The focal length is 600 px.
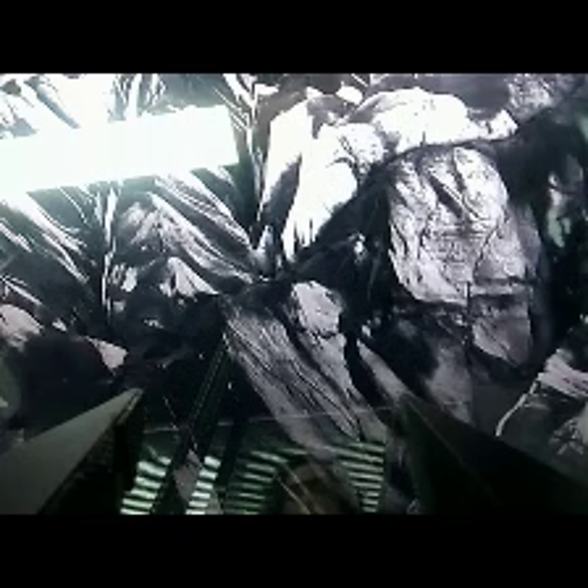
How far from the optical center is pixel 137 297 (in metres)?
0.341

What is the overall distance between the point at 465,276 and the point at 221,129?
14.1 cm

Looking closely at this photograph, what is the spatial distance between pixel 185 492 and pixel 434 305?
214mm

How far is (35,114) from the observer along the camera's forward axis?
0.971 feet

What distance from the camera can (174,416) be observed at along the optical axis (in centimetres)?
38.2

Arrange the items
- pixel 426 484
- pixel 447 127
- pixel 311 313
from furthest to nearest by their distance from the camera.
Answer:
1. pixel 311 313
2. pixel 447 127
3. pixel 426 484

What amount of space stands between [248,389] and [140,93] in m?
0.175

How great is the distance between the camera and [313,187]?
11.53 inches

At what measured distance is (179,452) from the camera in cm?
39.7

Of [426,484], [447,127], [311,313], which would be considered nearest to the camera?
[426,484]

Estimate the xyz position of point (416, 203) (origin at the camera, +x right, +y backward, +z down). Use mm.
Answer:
(76, -288, -59)

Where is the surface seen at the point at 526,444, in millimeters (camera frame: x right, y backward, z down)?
(156, -349, 69)

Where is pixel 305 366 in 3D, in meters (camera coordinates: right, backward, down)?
(0.029, -0.347, 0.023)

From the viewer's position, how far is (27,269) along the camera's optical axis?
0.341 meters

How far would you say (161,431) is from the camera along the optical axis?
0.390 meters

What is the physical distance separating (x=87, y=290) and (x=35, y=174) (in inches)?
2.69

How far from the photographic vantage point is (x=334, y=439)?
0.372 m

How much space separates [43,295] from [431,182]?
0.727 feet

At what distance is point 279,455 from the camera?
0.386 meters

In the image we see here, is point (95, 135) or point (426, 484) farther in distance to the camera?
point (95, 135)

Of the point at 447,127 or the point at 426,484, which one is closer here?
the point at 426,484

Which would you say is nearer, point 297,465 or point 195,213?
point 195,213

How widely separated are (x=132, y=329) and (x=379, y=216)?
0.509 ft
